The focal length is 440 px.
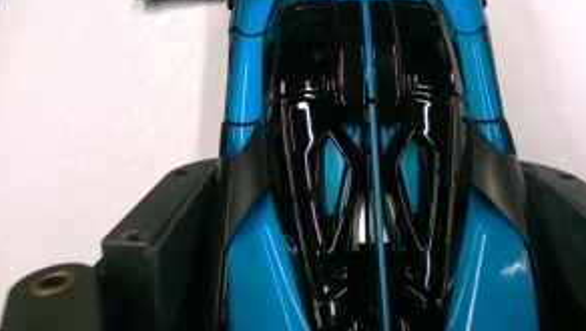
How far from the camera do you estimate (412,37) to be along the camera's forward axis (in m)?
0.080

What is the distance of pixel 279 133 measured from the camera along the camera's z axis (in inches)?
3.00

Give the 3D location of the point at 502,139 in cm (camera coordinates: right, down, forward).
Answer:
(3.9, -0.5, 7.8)

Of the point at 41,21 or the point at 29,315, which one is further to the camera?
the point at 41,21

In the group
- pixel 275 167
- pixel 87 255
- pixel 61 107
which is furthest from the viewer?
pixel 61 107

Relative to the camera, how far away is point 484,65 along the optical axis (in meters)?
0.085

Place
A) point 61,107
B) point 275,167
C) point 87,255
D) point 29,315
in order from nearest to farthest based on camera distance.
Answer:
point 29,315, point 275,167, point 87,255, point 61,107

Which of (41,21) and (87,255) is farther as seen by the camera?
(41,21)

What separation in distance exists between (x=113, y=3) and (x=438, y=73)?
0.121 m

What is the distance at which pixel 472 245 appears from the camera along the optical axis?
0.228 feet

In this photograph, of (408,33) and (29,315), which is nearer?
(29,315)

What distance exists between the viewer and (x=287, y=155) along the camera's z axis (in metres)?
0.075

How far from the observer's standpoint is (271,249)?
7.2 cm

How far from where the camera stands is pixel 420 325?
0.065 m

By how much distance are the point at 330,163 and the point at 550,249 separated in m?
0.040

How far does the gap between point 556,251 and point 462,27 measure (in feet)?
0.159

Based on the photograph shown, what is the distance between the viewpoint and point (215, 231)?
0.076 metres

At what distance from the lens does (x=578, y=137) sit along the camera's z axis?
114 mm

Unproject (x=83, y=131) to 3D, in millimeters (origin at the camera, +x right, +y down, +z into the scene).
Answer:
(-61, -10, 132)

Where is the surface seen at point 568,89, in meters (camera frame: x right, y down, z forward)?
(0.080, -0.022, 0.121)

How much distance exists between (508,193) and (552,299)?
18 mm

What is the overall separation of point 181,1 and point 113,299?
0.374ft

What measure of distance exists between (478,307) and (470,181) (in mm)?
21
